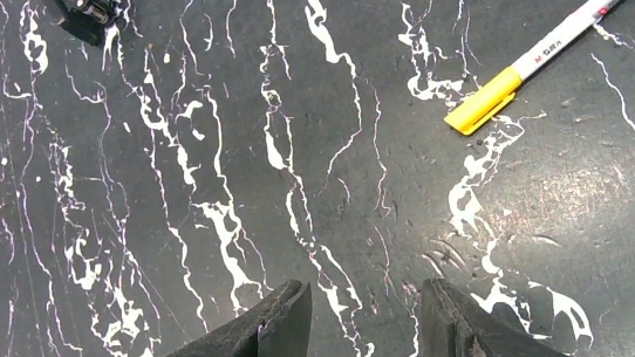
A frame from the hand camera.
object width the yellow cap at (496, 94): 15 mm
the yellow cap at (496, 94) len: 41 mm
camera depth of the yellow cap at (496, 94): 234 mm
